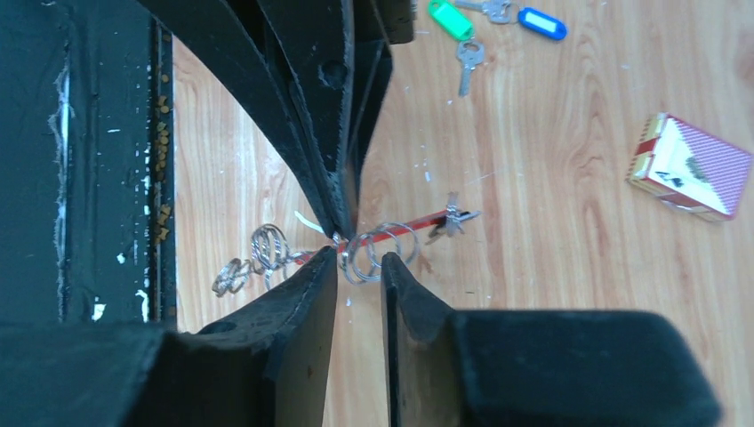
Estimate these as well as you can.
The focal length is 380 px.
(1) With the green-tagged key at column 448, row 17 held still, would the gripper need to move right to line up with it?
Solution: yes
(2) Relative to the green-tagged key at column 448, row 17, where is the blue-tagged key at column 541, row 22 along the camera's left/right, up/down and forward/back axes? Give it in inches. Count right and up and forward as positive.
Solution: 3.4, -0.1, 0.2
